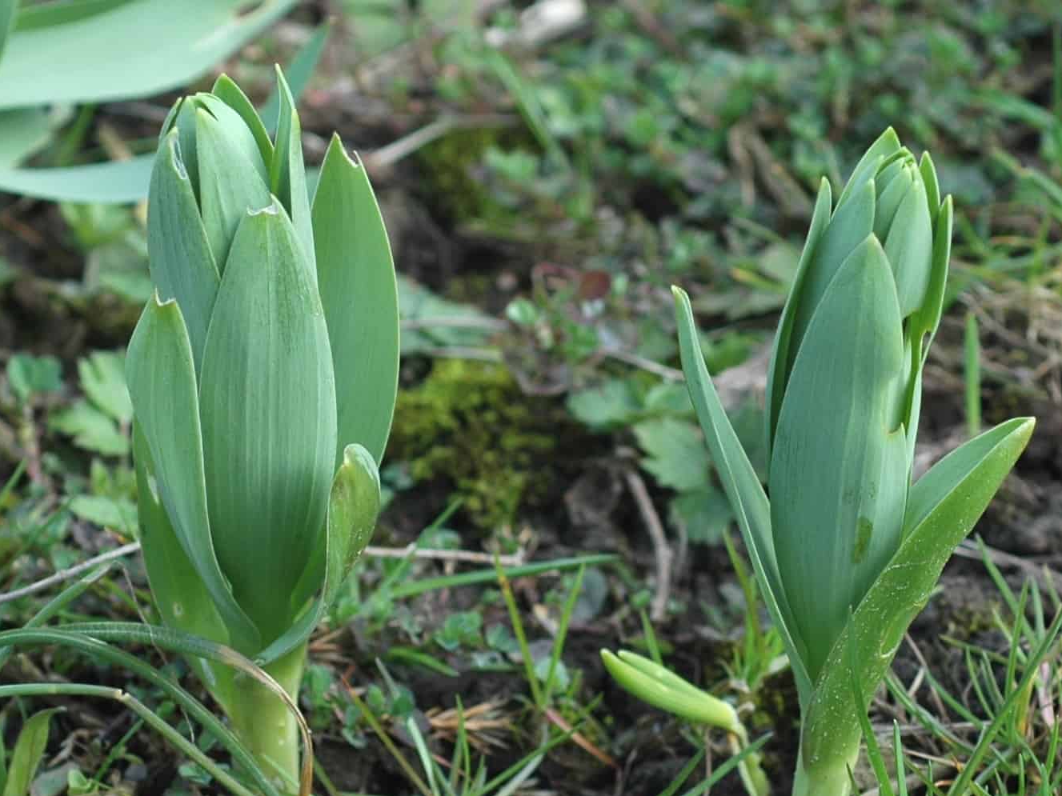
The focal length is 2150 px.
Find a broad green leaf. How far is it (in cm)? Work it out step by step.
Pixel: (842, 452)
Opposite edges: (813, 680), (868, 189)
Size in pixels = √((868 - 813)² + (680 - 189)²) = 494 px
Physical size ≈ 11.6 cm
Depth = focal length · physical size / size in pixels = 2150 · 11.6 / 494 = 50.5 cm
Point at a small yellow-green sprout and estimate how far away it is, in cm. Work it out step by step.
Pixel: (687, 708)
Opposite edges: (603, 650), (769, 785)
Size in pixels = √((769 - 603)² + (785 - 650)²) = 214 px
Physical size ≈ 5.5 cm
Depth = focal length · physical size / size in pixels = 2150 · 5.5 / 214 = 55.3 cm
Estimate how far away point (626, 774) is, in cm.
64.3
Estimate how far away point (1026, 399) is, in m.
0.782
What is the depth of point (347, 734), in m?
0.622
